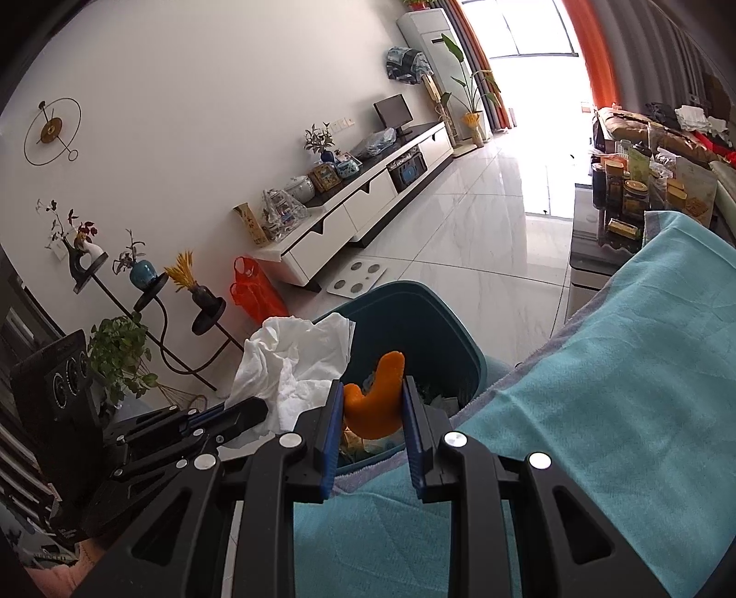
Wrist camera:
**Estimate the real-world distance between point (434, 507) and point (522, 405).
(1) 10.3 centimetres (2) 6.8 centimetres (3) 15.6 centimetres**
2

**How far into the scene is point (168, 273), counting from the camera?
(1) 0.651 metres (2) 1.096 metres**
2

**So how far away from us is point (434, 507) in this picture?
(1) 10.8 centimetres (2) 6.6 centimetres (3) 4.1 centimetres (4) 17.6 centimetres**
1

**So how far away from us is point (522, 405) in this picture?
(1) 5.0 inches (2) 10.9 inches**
1

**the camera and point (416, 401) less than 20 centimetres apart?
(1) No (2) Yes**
2

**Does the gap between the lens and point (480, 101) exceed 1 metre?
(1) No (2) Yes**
2

